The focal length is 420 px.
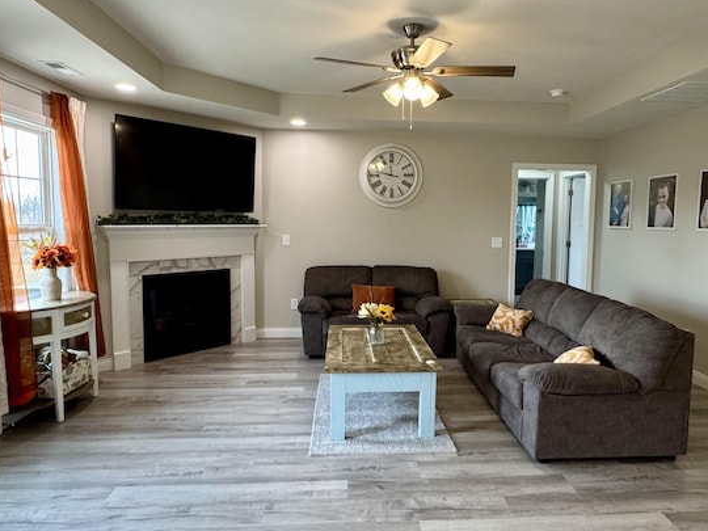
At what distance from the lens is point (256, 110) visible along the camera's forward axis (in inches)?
164

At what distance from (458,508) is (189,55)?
145 inches

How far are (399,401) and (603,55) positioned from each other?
313 centimetres

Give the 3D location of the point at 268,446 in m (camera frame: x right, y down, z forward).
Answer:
(-0.54, 1.14, 2.75)

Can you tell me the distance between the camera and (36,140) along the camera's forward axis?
3.45 metres

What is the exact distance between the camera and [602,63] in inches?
130

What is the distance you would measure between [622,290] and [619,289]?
0.15ft

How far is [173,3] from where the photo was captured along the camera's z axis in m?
2.55

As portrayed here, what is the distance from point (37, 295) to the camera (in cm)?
328

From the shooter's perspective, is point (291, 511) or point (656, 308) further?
point (656, 308)

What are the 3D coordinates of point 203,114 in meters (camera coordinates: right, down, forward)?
(-1.56, -1.58, 4.42)

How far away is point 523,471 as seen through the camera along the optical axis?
96.0 inches

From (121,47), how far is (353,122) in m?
2.24

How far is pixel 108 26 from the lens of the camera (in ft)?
9.11

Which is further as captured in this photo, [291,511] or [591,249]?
[591,249]

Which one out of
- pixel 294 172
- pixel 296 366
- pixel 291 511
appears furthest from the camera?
pixel 294 172

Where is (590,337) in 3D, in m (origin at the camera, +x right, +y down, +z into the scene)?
(1.68, 0.51, 2.95)

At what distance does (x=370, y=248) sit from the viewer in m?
5.13

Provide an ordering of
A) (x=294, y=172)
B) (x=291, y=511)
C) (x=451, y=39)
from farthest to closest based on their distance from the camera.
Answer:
(x=294, y=172)
(x=451, y=39)
(x=291, y=511)

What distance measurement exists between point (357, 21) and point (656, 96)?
254cm

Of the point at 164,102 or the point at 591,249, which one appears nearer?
the point at 164,102

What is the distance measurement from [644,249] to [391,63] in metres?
3.26

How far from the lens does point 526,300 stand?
13.6 feet
